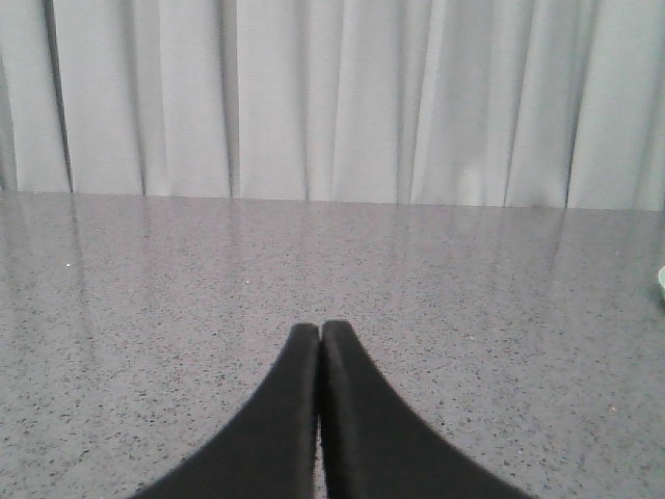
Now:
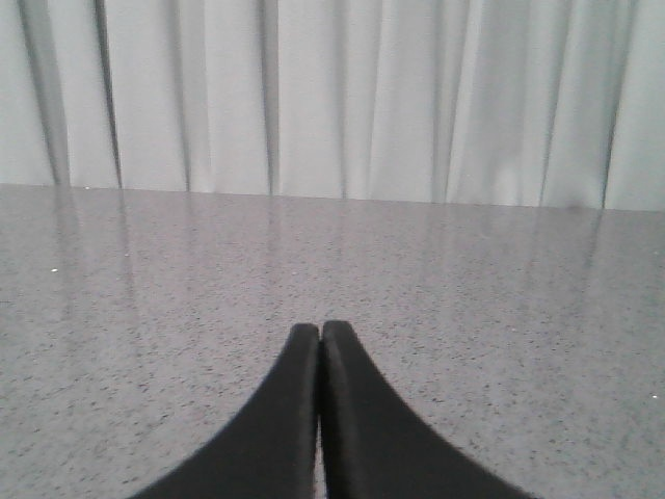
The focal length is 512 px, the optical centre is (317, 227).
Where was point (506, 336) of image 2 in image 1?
[464, 345]
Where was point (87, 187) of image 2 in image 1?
[36, 192]
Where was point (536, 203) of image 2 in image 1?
[500, 203]
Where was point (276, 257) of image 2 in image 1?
[231, 264]
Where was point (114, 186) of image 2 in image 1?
[65, 190]
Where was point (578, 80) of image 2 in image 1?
[539, 79]
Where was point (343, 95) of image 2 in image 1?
[304, 94]
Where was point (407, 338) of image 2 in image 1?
hidden
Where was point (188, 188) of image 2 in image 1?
[144, 192]
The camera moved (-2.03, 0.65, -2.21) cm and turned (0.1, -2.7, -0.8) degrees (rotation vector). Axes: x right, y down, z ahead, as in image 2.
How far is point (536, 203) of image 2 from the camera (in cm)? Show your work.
In image 1: (500, 203)
Lens distortion: small
Corrected for the turn = (500, 203) rotated by (-0.1, 2.7, 0.8) degrees = (528, 206)
Parallax in x = 528 - 536 = -8 px, too small to triangulate
Depth: about 79.0 cm
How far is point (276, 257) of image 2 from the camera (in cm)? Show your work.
In image 1: (231, 264)
Lens distortion: small
Corrected for the turn = (231, 264) rotated by (-0.1, 2.7, 0.8) degrees = (255, 264)
Parallax in x = 255 - 276 = -21 px
Pixels from centre = 255 - 317 = -62 px
Depth = (focal length * move right - pixels from centre * move ahead) / parallax = (512 * (-2.03) - (-62) * (-2.21)) / (-21) = (-1039.36 - 137.02) / (-21) = -1176.38 / (-21) = 56.0 cm
